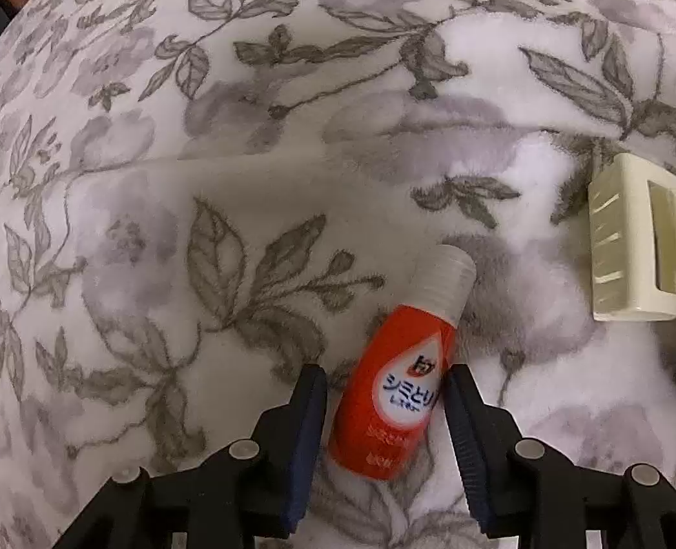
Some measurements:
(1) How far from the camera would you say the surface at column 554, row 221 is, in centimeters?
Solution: That's 12.3 centimeters.
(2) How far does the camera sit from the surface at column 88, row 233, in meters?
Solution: Roughly 0.160 meters.
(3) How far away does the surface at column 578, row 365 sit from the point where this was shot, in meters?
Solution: Close to 0.111 meters.
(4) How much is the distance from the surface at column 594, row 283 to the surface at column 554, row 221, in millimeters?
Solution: About 26 millimeters apart.
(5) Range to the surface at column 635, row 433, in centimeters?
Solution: Roughly 10.1 centimeters from the viewpoint.
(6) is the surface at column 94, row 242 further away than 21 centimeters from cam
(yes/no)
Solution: no
